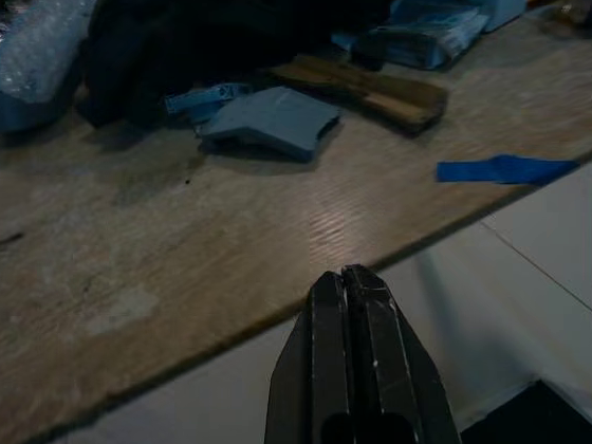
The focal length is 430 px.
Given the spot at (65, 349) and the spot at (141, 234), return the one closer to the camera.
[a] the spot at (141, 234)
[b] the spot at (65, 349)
[b]
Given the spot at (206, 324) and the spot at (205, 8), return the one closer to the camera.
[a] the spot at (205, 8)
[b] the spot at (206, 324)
[b]
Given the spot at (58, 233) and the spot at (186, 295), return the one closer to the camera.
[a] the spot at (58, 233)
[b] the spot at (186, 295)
[b]
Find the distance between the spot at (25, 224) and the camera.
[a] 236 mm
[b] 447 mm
[a]
